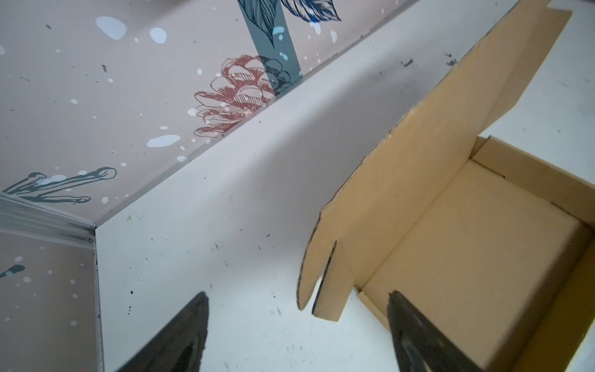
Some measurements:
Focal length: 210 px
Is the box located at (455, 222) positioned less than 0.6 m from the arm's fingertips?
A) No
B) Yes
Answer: B
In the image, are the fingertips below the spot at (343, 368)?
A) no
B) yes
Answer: A
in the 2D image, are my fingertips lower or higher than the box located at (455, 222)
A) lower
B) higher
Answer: A
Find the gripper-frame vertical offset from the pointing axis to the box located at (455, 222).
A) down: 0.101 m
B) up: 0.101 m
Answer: A
